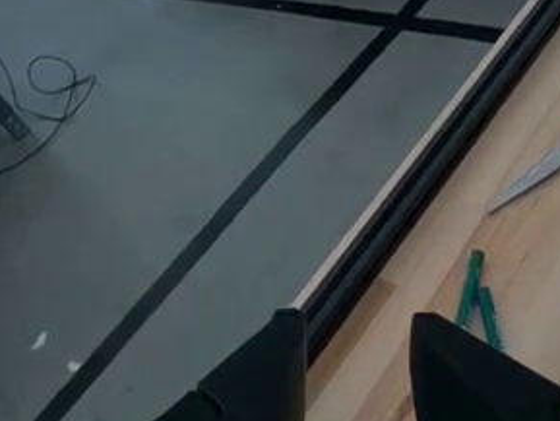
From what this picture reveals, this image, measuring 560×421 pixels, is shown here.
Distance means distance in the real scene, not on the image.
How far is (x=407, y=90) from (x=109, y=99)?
1.21m

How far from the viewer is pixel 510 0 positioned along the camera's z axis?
194.5 centimetres

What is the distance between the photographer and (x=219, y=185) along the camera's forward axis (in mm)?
1897

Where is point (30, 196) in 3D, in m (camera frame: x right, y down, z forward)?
(-0.873, -0.045, 2.242)

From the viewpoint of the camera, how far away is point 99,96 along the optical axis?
2.52 m

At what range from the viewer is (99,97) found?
8.245 ft

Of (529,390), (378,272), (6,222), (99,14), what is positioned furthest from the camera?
(99,14)

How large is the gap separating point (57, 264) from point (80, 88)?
0.96 m

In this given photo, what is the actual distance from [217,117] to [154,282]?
0.66 metres

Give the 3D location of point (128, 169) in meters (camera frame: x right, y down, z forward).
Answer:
(-0.502, -0.134, 2.128)

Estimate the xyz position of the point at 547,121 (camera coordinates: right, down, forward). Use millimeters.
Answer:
(188, -63, 435)

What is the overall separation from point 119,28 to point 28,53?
1.652ft

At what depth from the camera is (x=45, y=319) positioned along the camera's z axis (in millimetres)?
1803

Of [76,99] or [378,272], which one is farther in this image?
[76,99]

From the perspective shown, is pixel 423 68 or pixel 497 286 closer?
pixel 497 286

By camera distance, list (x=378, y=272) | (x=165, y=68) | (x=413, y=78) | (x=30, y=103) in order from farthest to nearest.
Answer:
(x=30, y=103), (x=165, y=68), (x=413, y=78), (x=378, y=272)

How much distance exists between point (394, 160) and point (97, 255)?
0.92m

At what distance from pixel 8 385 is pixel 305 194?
0.94m

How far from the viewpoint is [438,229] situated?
40.9 centimetres

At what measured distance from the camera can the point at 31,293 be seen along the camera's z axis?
1.90 m

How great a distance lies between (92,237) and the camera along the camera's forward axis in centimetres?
196.5

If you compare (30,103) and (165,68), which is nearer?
(165,68)

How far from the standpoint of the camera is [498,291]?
0.36 meters
